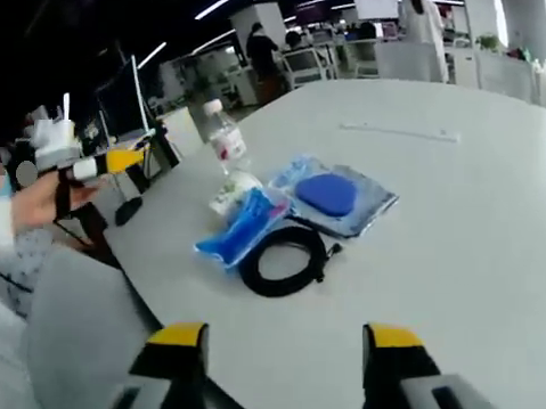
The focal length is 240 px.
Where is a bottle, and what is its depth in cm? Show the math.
Pixel: (227, 140)
Opposite edges: (211, 142), (240, 130)
Apparent span = sqrt((240 - 211)**2 + (142 - 130)**2) = 31 px
True span ~ 5.8 cm
Distance from the camera = focal length * true span / apparent span = 240 * 5.8 / 31 = 44.9 cm
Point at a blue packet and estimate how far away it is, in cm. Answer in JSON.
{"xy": [265, 207], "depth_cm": 34.1}
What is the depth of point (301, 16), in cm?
254.4
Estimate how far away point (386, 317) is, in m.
0.210
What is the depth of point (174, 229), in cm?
43.6
